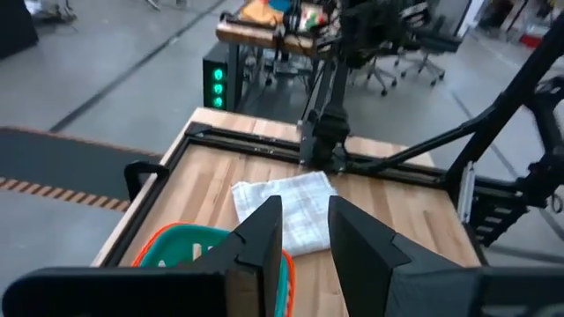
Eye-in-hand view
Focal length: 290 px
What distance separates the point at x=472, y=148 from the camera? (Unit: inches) 27.9
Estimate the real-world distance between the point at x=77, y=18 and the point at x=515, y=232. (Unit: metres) 5.176
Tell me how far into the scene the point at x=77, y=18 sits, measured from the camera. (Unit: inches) 143.8
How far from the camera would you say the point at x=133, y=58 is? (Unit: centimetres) 305.2
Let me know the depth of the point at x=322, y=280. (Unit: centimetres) 54.2
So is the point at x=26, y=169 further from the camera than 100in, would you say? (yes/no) No.
